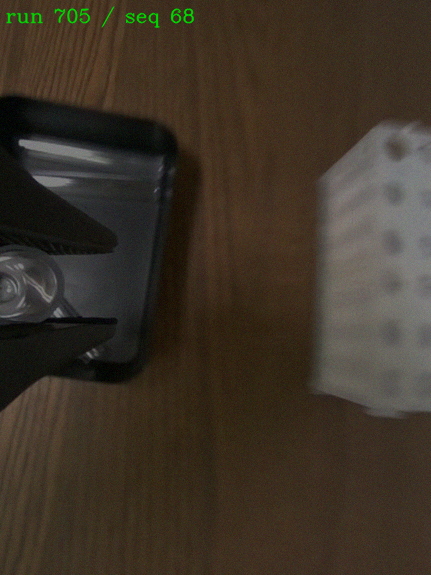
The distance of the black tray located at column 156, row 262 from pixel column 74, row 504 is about 0.184 m.
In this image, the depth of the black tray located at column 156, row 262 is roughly 0.302 m.
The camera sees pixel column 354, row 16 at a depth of 0.363 m.
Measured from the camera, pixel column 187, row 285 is 0.309 m away.
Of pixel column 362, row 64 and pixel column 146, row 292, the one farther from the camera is pixel column 362, row 64.
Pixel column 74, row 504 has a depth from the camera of 0.279 m.
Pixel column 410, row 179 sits 0.248 m from the camera.
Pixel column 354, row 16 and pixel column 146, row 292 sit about 0.322 m from each other.
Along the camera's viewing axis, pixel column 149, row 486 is 0.288 m out.
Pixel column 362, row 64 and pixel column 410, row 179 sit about 0.176 m from each other.
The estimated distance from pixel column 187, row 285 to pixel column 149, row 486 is 0.152 m.
